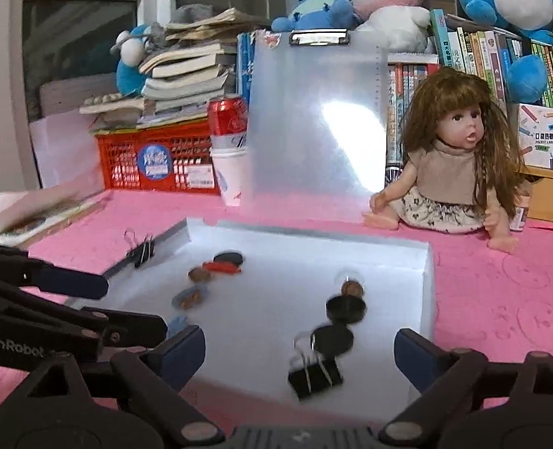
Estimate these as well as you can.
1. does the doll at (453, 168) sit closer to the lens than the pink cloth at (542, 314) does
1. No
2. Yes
1
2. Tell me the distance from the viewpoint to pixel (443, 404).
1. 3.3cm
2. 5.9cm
2
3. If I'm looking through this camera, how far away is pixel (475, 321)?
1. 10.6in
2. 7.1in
1
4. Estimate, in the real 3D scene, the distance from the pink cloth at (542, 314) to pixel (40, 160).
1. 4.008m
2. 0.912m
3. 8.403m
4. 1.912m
2
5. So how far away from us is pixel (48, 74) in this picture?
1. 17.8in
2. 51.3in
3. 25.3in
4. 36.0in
3
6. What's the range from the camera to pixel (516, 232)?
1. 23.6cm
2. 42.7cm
2
